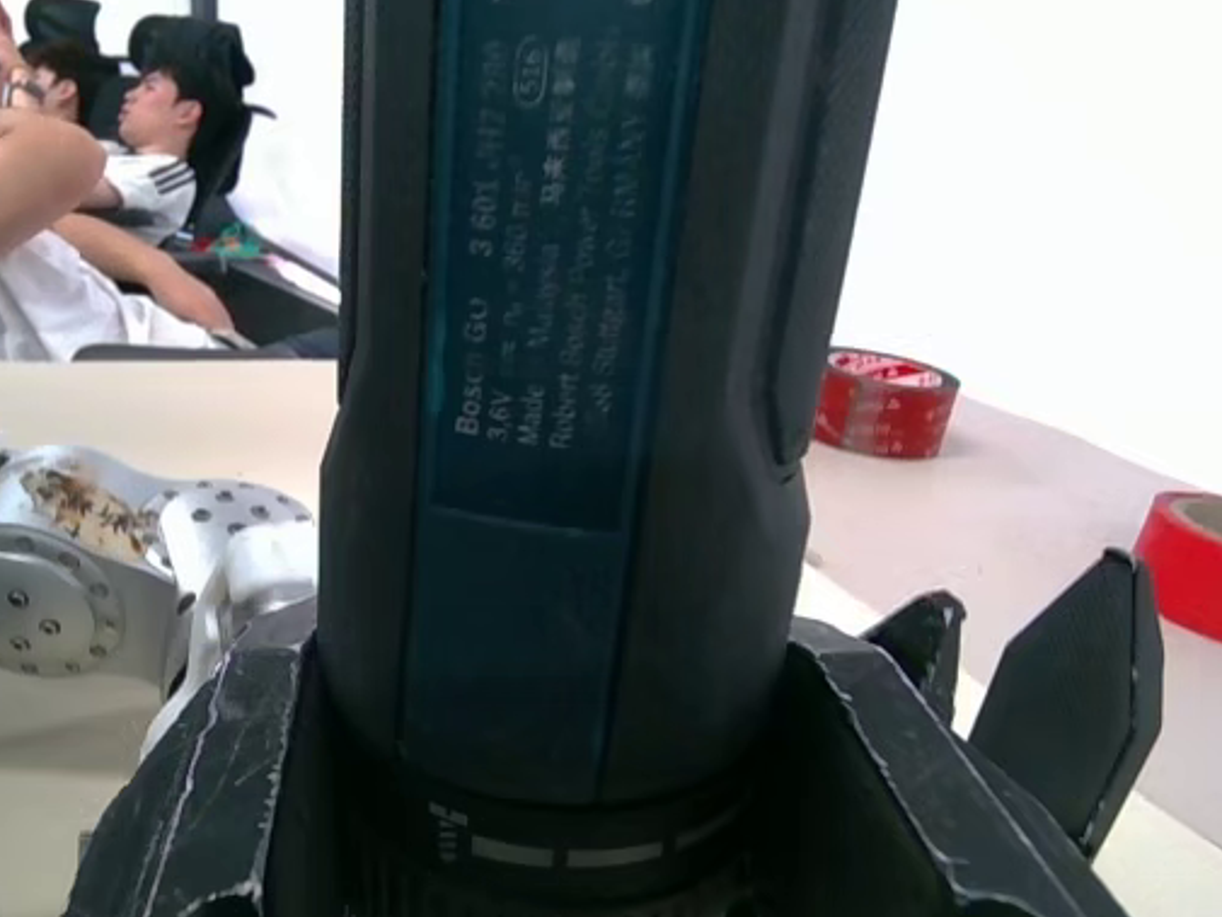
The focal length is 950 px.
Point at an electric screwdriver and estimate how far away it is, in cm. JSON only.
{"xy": [615, 139], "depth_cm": 5.6}
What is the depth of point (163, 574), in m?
0.265
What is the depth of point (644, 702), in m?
0.066
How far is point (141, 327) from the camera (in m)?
1.325
